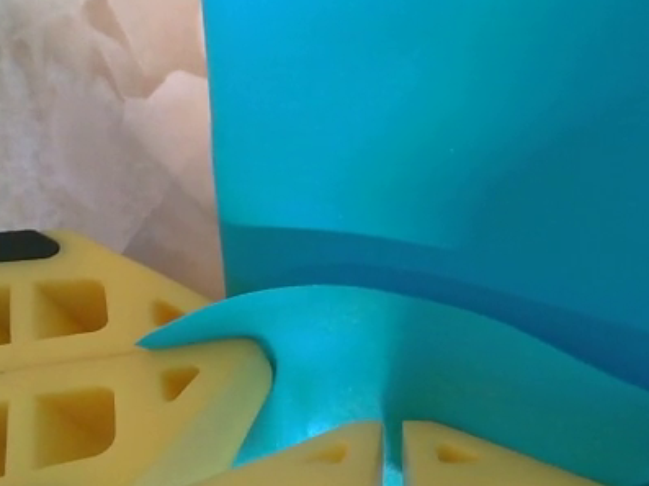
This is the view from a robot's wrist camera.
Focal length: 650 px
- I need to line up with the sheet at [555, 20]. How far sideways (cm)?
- Right 1.7 centimeters.
